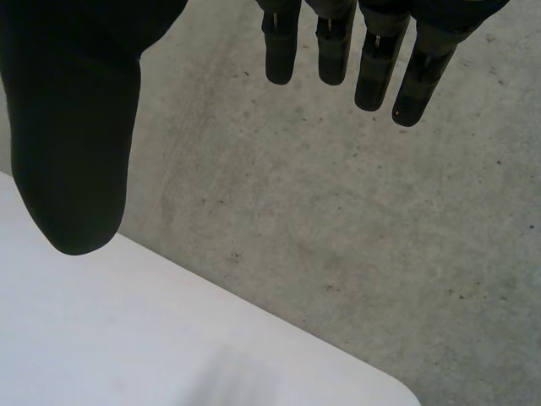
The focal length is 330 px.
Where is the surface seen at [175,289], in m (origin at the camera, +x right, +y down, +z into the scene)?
(-0.172, 0.167, 0.621)

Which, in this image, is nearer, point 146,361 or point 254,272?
point 146,361

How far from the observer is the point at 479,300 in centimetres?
63.1

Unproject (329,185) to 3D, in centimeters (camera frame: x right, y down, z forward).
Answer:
(12.2, -2.9, 65.8)

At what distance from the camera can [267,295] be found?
702 millimetres

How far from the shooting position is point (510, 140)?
1.944 feet

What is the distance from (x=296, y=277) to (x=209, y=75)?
45.0cm

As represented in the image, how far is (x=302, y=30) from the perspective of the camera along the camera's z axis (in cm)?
63.7

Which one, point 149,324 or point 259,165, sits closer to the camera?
point 149,324

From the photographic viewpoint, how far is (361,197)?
650 mm

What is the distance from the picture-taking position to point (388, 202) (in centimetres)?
64.3

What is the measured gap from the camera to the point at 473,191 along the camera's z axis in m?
0.61

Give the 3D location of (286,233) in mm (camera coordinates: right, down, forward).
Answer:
(40, 67, 682)

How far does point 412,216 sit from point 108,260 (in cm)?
57.9

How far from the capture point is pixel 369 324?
0.67 metres

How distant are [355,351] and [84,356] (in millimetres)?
511

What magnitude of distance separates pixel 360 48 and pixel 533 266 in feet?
1.69

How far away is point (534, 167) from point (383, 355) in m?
0.45

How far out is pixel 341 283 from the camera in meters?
0.67

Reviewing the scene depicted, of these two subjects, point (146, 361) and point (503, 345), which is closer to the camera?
point (146, 361)

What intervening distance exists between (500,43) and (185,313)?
719mm
